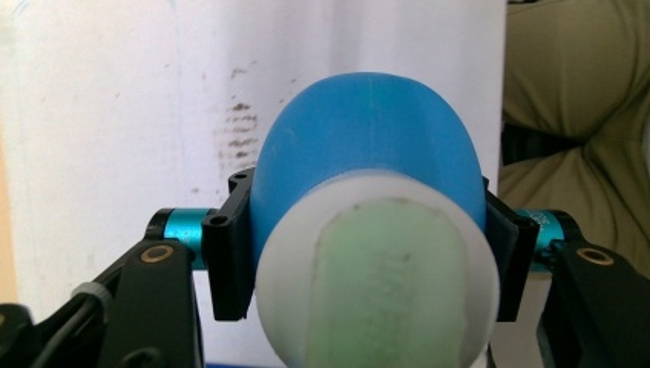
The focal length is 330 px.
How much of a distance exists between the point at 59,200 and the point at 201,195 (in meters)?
0.161

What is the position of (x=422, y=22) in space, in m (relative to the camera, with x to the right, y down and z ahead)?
(0.086, -0.144, 0.295)

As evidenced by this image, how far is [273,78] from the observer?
314mm

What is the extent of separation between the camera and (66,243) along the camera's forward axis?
35.7 centimetres

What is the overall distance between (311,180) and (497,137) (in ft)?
0.907

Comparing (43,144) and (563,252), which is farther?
(43,144)

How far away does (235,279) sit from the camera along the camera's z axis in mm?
82

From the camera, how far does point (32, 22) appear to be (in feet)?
1.097

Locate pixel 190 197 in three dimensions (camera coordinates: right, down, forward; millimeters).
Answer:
(-136, 13, 336)

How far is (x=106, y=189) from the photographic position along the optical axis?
0.345 metres

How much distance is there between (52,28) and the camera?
0.333 meters

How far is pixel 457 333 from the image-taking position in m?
0.059

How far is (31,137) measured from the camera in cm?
34.8

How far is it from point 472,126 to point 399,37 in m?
0.104

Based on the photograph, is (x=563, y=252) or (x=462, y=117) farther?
(x=462, y=117)

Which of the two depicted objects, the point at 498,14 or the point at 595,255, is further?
the point at 498,14

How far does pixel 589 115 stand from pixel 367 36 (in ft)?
1.054

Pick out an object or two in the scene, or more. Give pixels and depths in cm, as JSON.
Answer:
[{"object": "blue bottle", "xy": [368, 146], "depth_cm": 7.6}]
